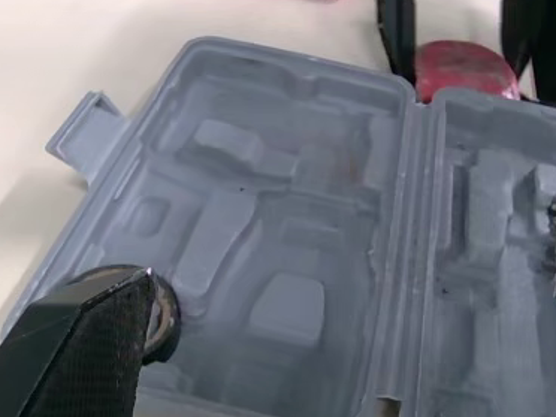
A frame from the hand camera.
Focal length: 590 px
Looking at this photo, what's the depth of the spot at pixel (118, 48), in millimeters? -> 330 mm
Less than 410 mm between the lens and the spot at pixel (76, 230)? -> Yep
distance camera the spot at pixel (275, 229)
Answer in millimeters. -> 241 mm
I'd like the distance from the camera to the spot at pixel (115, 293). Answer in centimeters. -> 8.7 cm
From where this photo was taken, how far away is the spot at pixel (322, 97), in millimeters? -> 300 mm
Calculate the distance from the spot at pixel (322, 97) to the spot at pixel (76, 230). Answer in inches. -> 5.5 in
